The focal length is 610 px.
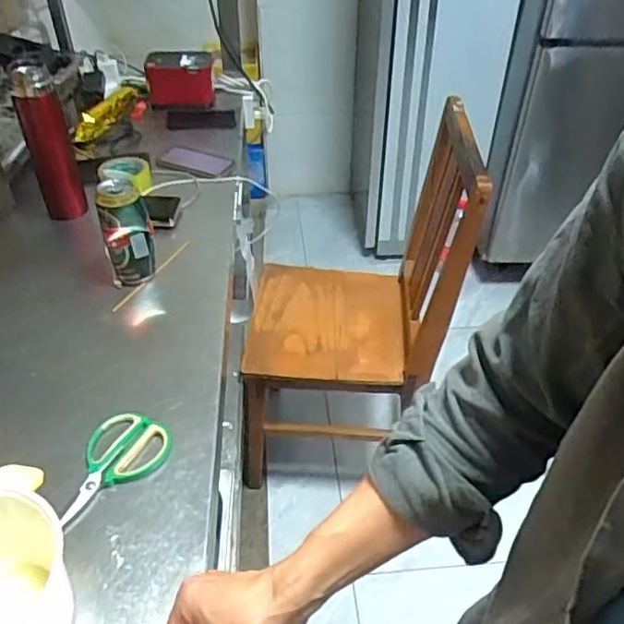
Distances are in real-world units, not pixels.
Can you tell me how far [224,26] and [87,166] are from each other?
0.685 m

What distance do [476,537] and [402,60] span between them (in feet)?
5.183

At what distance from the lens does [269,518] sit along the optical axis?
1.573m

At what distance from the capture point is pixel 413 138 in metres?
2.130

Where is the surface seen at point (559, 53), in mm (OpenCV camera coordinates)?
(701, -732, 1728)

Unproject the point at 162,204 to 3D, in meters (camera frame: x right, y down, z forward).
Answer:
(-0.299, -0.214, 1.218)

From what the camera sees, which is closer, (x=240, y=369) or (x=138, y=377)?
(x=138, y=377)

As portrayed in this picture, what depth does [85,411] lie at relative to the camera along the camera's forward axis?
0.829 meters

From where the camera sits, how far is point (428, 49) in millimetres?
1802

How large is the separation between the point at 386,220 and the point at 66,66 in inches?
48.34

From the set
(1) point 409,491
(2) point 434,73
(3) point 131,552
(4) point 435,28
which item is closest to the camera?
(1) point 409,491

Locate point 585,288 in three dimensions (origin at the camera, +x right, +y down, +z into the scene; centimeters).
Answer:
(15.1, -1.3, 33.8)

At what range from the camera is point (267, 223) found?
2.742m

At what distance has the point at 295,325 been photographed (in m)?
1.422

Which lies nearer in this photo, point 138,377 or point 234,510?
point 138,377

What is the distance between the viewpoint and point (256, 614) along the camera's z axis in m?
0.446

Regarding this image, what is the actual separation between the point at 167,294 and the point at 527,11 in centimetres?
126.6

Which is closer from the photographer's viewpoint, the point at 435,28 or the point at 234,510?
the point at 234,510

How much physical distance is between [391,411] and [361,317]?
332 mm

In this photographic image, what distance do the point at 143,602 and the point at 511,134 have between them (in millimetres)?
1654

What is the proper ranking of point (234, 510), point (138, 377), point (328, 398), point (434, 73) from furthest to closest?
point (434, 73) → point (328, 398) → point (234, 510) → point (138, 377)

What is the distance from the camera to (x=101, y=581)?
644 millimetres

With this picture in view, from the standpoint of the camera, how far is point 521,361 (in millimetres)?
416
